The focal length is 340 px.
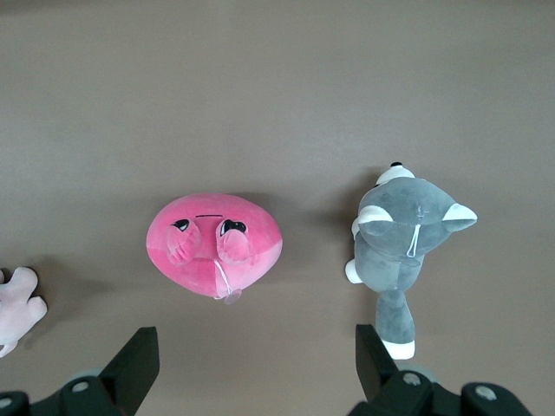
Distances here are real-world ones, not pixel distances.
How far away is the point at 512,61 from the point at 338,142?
0.972ft

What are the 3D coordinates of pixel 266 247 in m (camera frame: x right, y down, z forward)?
(-0.017, 0.051, 0.447)

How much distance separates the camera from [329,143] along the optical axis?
21.20 inches

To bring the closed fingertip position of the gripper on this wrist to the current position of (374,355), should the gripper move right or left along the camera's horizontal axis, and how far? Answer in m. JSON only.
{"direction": "right", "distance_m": 0.045}

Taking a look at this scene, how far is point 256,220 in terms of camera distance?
0.441m

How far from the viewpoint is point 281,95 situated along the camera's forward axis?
530 mm

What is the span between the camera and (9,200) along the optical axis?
55.8cm

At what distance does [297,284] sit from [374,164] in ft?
0.777

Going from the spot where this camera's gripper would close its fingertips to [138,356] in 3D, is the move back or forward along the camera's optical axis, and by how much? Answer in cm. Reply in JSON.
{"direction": "back", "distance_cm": 3.5}

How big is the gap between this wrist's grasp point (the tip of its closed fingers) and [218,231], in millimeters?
230

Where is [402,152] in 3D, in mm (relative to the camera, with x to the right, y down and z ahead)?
(198, -91, 539)

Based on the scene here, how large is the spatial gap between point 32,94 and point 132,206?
23.9cm

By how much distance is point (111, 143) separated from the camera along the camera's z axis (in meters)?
0.544

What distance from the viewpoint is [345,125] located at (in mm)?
535

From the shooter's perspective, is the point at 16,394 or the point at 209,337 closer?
the point at 16,394

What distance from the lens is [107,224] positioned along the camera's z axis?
0.560 meters

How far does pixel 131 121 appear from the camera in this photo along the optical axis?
0.539 m

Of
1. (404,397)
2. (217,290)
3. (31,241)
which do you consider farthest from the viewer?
(31,241)

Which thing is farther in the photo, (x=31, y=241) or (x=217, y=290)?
(x=31, y=241)

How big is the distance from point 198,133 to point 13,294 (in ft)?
1.269

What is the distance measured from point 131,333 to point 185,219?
31.8 centimetres

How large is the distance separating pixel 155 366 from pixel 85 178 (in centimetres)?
49.7

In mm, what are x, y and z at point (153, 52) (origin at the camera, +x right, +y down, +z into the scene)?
(-200, -248, 525)

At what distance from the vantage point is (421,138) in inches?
21.08

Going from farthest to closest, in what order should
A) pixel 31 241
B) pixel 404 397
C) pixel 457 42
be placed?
pixel 31 241 → pixel 457 42 → pixel 404 397

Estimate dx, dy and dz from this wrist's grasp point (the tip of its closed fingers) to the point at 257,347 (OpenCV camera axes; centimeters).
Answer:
(-2.7, 18.2, 42.0)

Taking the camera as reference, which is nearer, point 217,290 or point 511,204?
point 217,290
